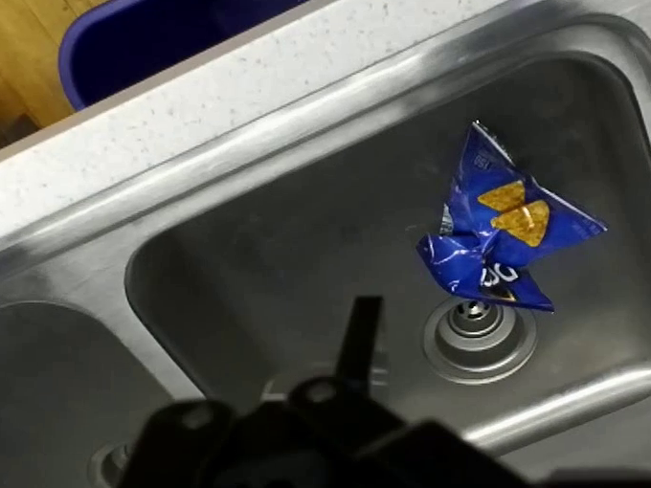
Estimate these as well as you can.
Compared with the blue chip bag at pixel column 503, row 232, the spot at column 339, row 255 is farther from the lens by 8.6 cm.
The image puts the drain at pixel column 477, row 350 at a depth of 69.4 cm.
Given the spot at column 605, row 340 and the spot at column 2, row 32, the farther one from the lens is the spot at column 2, row 32.
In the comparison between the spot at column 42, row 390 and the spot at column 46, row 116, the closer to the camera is the spot at column 42, row 390.
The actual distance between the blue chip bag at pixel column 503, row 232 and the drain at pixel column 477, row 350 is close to 20.1 cm.
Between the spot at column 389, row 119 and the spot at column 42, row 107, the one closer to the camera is the spot at column 389, row 119.
